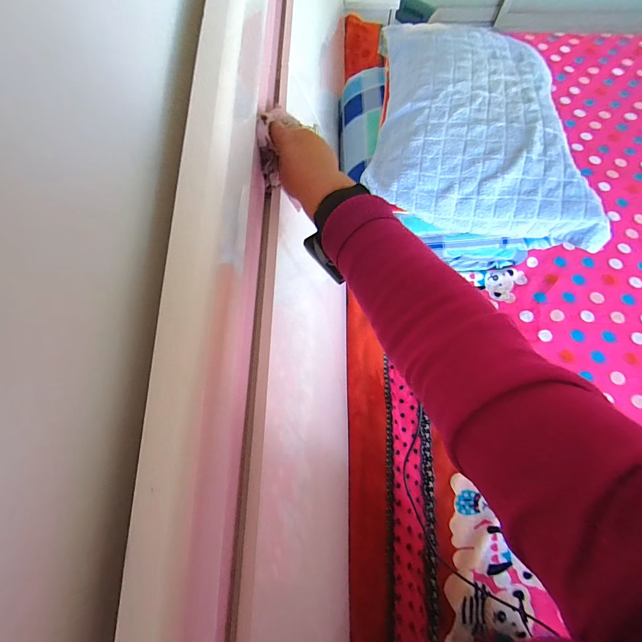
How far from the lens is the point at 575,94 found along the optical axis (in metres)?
0.930

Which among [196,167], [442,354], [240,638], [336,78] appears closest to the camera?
[442,354]

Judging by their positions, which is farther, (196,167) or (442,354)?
(196,167)

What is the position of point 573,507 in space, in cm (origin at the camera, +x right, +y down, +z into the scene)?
(11.4, 8.4, 14.1)

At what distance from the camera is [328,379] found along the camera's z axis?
25.29 inches

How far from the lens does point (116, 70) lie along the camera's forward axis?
0.236 meters

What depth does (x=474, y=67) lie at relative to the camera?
1.890ft

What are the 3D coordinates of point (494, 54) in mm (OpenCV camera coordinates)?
(342, -525, 615)

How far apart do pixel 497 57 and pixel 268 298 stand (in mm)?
674

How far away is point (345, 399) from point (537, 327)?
0.494 metres

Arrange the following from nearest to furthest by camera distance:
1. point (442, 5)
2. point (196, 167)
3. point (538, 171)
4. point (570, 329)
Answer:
point (196, 167) → point (538, 171) → point (570, 329) → point (442, 5)

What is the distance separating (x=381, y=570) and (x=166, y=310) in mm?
619

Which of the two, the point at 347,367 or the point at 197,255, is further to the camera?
the point at 347,367

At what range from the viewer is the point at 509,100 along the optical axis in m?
0.555

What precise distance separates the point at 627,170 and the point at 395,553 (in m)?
1.106

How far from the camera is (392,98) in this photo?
0.633m

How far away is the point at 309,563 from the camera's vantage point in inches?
21.24

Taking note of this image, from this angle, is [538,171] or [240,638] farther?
[538,171]

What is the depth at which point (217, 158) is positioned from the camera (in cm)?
24.9

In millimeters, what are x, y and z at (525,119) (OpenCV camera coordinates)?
(354, -350, 541)

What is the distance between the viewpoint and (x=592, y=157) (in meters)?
0.879

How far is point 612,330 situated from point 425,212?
1.942 ft

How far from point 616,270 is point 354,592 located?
937mm
